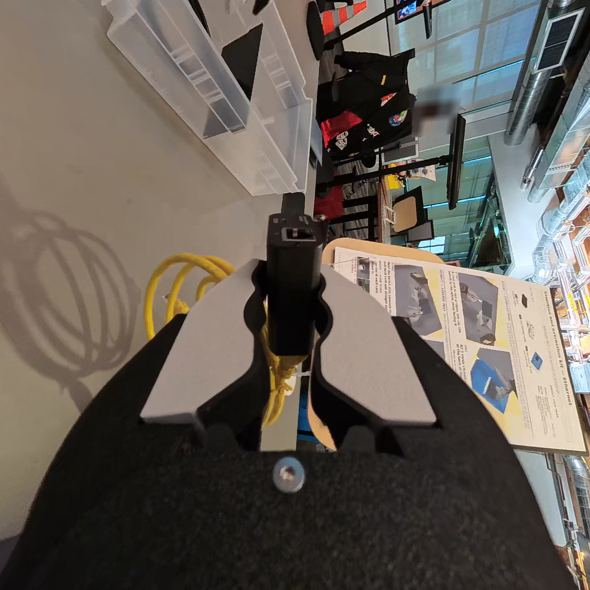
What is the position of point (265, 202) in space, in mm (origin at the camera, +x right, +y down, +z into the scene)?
(-61, -183, 528)

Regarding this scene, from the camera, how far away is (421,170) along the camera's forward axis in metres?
3.294

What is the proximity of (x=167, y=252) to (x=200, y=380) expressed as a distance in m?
0.283

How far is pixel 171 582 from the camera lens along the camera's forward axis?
0.126 ft

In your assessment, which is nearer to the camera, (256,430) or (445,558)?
(445,558)

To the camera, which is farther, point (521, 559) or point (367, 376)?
point (367, 376)

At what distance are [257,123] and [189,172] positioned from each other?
108 millimetres

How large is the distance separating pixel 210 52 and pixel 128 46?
8.6cm

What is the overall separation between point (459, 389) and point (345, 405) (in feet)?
0.098

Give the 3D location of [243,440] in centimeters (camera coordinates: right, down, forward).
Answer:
(-5.6, 15.5, 29.0)

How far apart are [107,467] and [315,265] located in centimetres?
8.1

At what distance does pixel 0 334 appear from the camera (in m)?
0.184

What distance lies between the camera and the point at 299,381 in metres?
0.622

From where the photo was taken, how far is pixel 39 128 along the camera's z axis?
206 mm

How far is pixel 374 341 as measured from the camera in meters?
0.084

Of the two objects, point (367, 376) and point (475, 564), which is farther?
point (367, 376)

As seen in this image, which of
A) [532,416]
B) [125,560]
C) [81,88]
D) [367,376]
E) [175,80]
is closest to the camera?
[125,560]

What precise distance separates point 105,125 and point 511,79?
285.80 inches

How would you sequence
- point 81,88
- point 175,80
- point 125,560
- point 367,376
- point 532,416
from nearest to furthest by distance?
1. point 125,560
2. point 367,376
3. point 81,88
4. point 175,80
5. point 532,416

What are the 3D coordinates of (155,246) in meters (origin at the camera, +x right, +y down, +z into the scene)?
(-0.158, -0.055, 0.298)

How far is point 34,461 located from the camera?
19.8 centimetres

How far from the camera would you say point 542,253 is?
13.888 ft

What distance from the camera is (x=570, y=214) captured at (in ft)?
11.987
